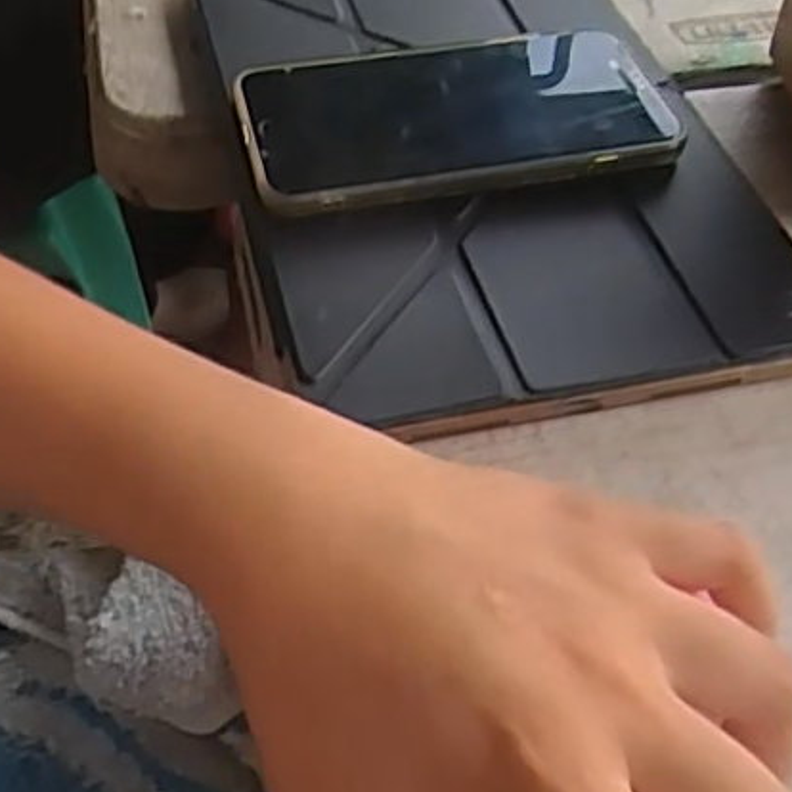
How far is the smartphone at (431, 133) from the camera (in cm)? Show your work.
Edges: (243, 145), (661, 93)
Actual span parallel to the image plane ≈ 16.1 cm
Apparent span = √((661 - 243)² + (145 - 93)²) = 421 px
Focal length ≈ 1070 px
Distance = focal length × actual span / apparent span = 1070 × 16.1 / 421 = 40.9 cm
